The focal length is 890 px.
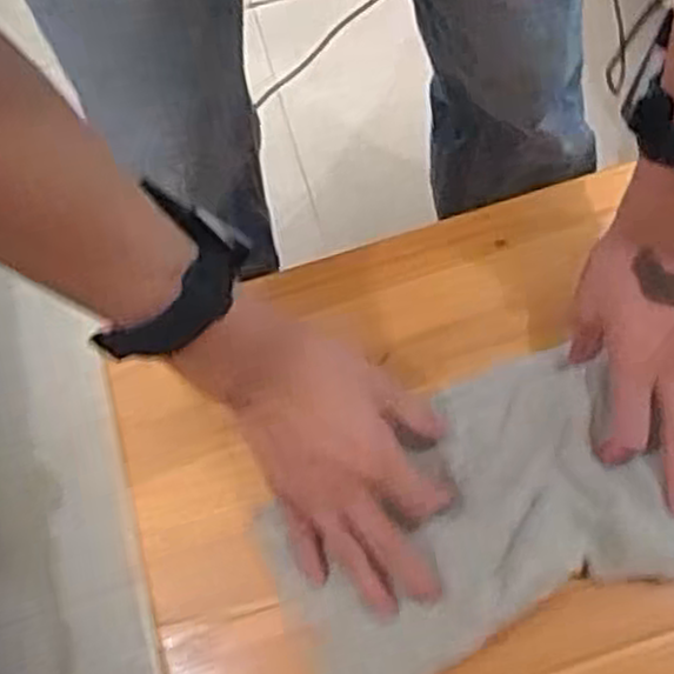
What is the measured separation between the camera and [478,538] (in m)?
0.52

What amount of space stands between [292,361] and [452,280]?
15.9 centimetres

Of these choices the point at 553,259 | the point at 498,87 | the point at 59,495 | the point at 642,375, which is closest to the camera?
the point at 642,375

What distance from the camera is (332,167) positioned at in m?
1.36

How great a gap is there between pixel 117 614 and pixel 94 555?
87 millimetres

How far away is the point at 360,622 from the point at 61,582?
789 millimetres

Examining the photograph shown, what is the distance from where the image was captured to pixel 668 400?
0.49 m

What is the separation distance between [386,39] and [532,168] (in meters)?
0.54

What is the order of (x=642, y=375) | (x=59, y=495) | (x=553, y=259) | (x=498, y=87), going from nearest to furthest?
1. (x=642, y=375)
2. (x=553, y=259)
3. (x=498, y=87)
4. (x=59, y=495)

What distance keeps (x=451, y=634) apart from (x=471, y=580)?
1.24 inches

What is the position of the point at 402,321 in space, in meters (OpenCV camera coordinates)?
(0.044, -0.010, 0.587)

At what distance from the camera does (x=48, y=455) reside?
4.216 feet

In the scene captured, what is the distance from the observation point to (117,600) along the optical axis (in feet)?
3.96

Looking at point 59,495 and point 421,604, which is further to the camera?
point 59,495

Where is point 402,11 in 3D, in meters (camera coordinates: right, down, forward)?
(0.102, -0.506, 1.352)

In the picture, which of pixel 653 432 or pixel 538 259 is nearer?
pixel 653 432

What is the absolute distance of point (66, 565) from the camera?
3.992 feet

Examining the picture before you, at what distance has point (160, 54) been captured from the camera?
594 mm

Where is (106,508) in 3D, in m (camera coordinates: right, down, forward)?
(-0.313, 0.235, 1.272)

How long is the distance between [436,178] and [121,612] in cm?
70.2

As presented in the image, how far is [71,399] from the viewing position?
1.32 meters

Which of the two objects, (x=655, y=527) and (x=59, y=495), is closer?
(x=655, y=527)

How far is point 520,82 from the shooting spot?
2.368ft
